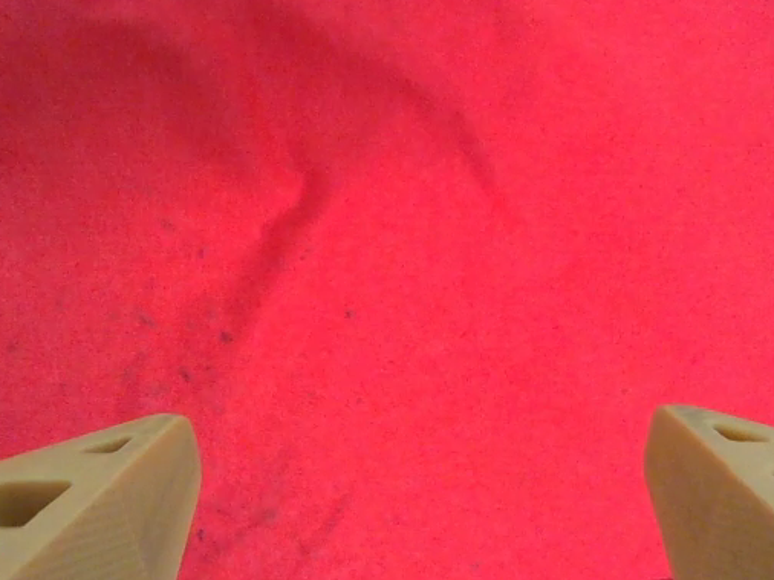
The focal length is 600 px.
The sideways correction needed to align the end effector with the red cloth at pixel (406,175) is 0.4 cm left.
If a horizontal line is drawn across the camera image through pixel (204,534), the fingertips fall above it.
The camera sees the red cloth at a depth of 20.2 cm.
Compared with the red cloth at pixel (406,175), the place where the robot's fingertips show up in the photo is lower.
